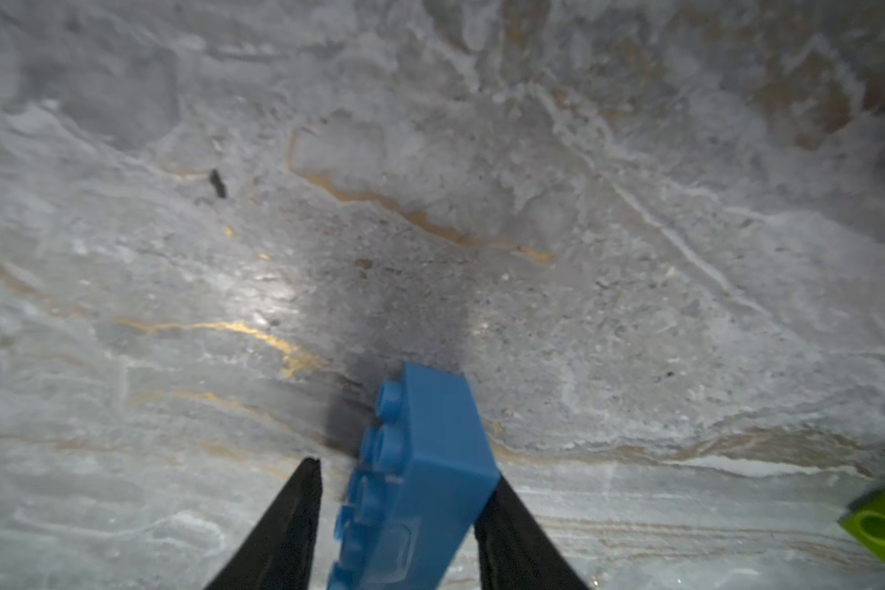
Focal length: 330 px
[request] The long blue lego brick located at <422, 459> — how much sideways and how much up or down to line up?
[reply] 0.4 cm right and 2.7 cm up
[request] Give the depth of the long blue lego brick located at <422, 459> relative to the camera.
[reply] 6.9 cm
